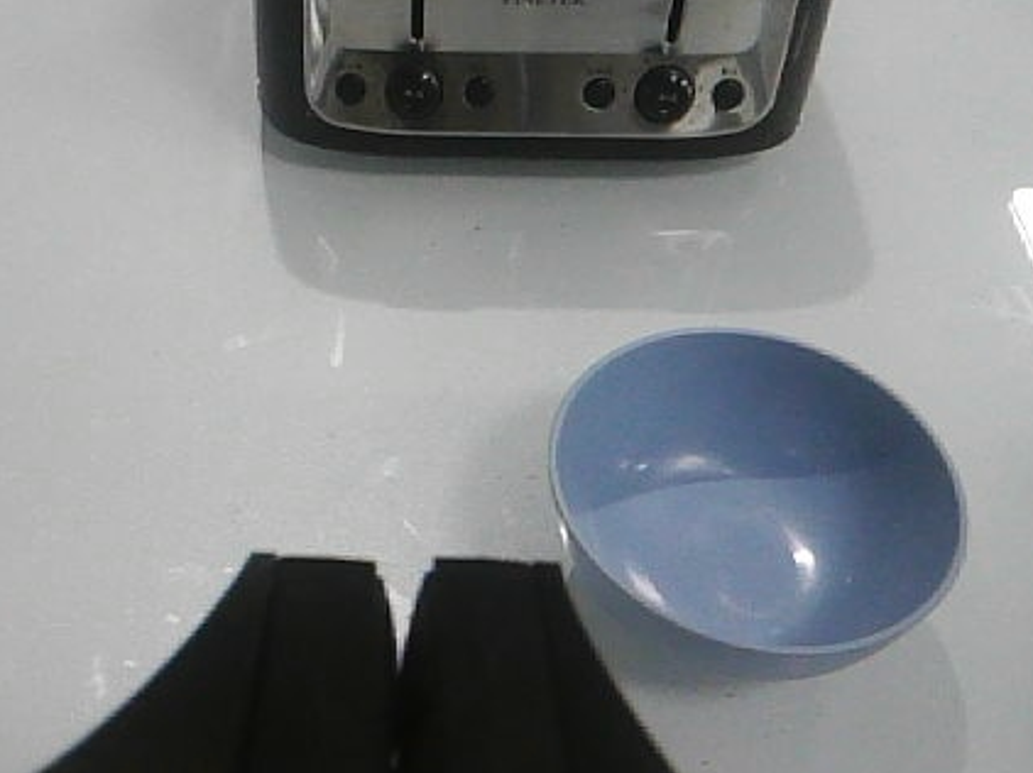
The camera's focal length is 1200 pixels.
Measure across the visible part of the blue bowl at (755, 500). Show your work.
Actual size: about 13.3 cm
Edges: (555, 429), (953, 571)
Size in the image = sqrt((953 - 555)^2 + (571 - 429)^2) = 423 px
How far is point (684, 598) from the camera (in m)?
0.43
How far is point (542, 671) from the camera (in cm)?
9.6
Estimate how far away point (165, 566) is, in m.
0.43
